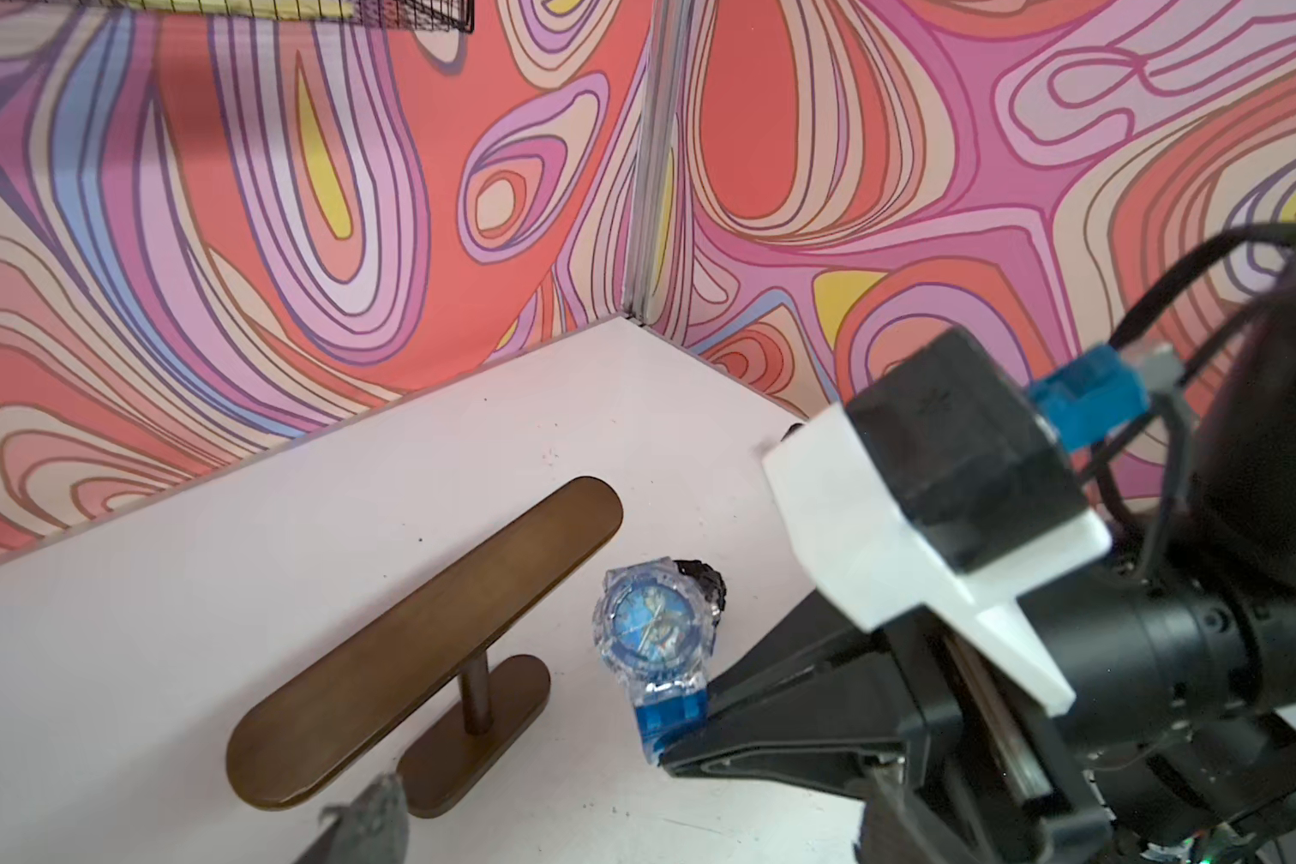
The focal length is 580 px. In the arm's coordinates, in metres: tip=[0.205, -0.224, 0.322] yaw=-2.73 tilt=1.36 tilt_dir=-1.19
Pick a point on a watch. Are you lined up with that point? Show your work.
Watch: at (651, 633)
Where the gripper would land if lowered vertically: below the picture
Offset right in the picture: about 0.014 m
Offset up in the picture: about 0.070 m
Picture right, in the arm's axes = (cos(yaw), sin(yaw)) = (cos(-2.73), sin(-2.73)) = (-0.916, -0.400)
Picture up, in the arm's axes = (-sin(yaw), cos(yaw)) = (0.400, -0.916)
Move = offset right * picture right + offset up * picture up = 0.014 * (-0.916, -0.400) + 0.070 * (0.400, -0.916) = (0.015, -0.070) m
New position = tip + move = (0.205, -0.224) + (0.015, -0.070) = (0.220, -0.294) m
Distance to move = sqrt(0.015^2 + (-0.070)^2) = 0.072 m
Lined up (within 0.02 m)? 0.072 >= 0.02, so no
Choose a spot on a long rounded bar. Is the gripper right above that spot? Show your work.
Long rounded bar: at (425, 633)
Where the gripper would land if lowered vertically: below the picture
Offset right in the picture: about -0.085 m
Offset up in the picture: about 0.144 m
Picture right, in the arm's axes = (cos(yaw), sin(yaw)) = (cos(-2.73), sin(-2.73)) = (-0.916, -0.400)
Picture up, in the arm's axes = (-sin(yaw), cos(yaw)) = (0.400, -0.916)
Move = offset right * picture right + offset up * picture up = -0.085 * (-0.916, -0.400) + 0.144 * (0.400, -0.916) = (0.135, -0.098) m
New position = tip + move = (0.205, -0.224) + (0.135, -0.098) = (0.340, -0.322) m
Distance to move = sqrt(0.135^2 + (-0.098)^2) = 0.167 m
Lined up (within 0.02 m)? 0.167 >= 0.02, so no
